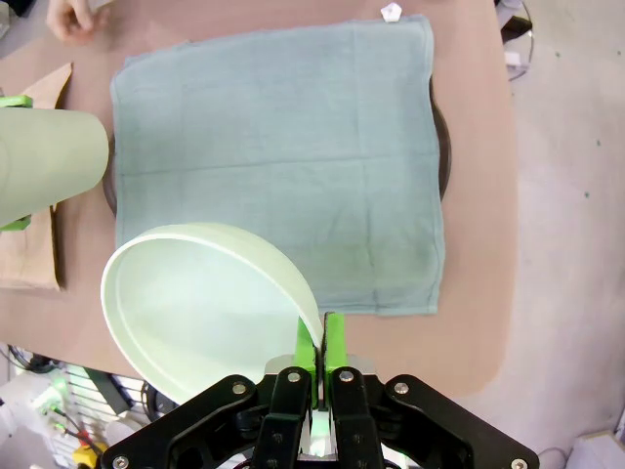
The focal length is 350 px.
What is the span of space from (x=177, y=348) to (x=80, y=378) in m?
0.745

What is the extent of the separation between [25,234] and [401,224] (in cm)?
59.4

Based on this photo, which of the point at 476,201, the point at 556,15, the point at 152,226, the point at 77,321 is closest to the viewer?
the point at 476,201

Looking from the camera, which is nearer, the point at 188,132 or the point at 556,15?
the point at 188,132

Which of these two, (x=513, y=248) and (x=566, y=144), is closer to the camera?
(x=513, y=248)

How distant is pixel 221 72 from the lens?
0.390 metres

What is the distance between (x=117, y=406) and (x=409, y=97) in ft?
2.665

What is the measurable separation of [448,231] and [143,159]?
39.2cm

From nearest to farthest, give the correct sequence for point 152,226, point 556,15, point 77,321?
point 152,226
point 77,321
point 556,15

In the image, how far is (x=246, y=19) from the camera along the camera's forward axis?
38.7 centimetres

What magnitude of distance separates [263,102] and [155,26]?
214 millimetres

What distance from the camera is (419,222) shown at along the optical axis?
0.384 meters

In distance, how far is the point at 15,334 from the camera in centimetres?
51.1

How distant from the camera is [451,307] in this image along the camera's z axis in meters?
0.403

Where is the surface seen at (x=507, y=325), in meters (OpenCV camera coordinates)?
(0.246, 0.109, 0.396)

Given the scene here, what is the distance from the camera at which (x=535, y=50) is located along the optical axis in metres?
1.113

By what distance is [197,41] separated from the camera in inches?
15.65

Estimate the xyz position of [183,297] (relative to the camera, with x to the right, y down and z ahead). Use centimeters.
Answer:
(-6.2, 2.7, 15.8)

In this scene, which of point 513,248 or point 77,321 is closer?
point 513,248

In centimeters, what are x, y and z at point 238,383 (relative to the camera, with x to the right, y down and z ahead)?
(-2.3, 4.4, 10.1)

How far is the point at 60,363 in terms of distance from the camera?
0.663m

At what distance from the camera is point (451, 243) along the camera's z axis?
0.393m

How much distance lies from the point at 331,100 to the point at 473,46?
0.631ft
